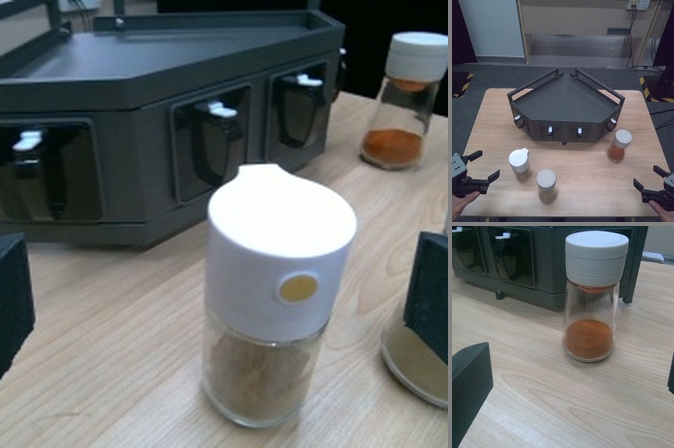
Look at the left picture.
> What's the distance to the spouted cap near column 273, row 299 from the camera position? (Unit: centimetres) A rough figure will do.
Approximately 18 centimetres.
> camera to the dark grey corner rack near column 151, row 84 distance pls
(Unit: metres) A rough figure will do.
Somewhere near 0.28 metres.
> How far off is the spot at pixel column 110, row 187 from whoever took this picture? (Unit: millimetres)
Looks like 311 millimetres.
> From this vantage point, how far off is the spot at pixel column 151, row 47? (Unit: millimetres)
Looks like 425 millimetres.
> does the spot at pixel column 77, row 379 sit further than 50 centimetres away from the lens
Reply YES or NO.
NO
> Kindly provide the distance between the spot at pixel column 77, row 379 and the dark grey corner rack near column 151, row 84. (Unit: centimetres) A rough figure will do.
About 21 centimetres, straight-line.
